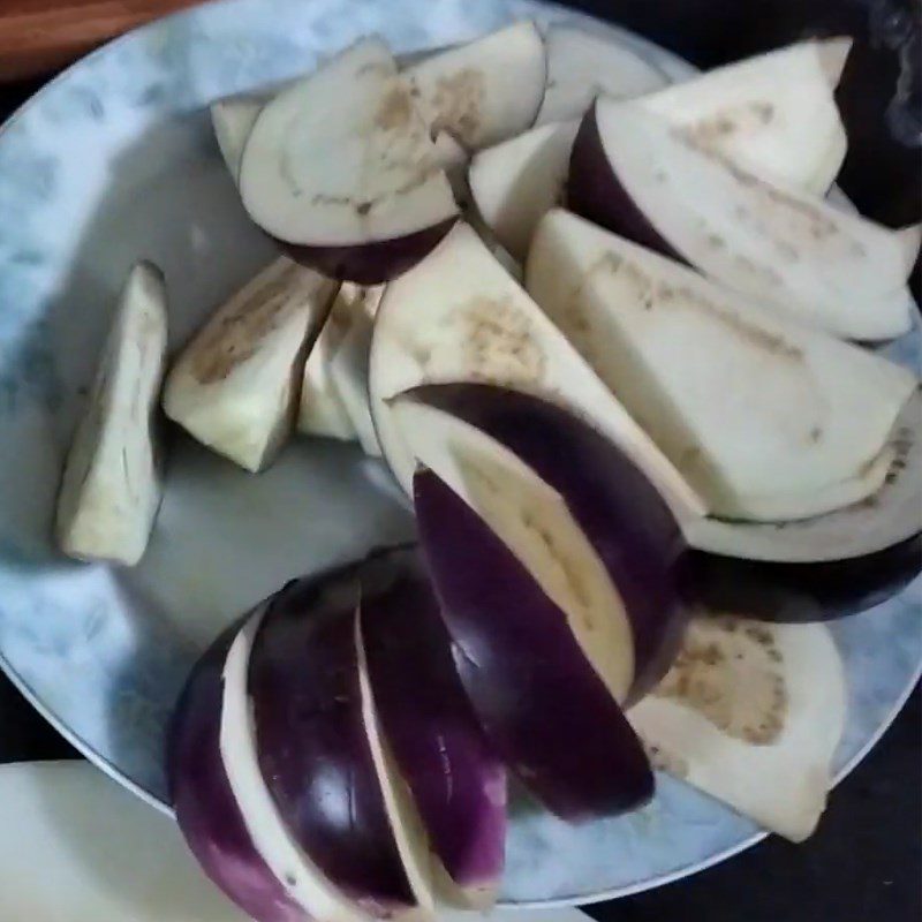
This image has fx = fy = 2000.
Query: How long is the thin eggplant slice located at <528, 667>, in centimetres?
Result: approximately 9.2 cm
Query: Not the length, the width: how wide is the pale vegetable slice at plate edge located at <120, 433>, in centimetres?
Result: approximately 2.1 cm
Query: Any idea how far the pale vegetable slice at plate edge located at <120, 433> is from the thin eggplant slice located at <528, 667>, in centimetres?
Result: approximately 12.4 cm
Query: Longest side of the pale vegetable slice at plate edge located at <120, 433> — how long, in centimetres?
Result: approximately 7.7 cm
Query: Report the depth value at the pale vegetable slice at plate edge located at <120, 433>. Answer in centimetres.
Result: approximately 51.1 cm
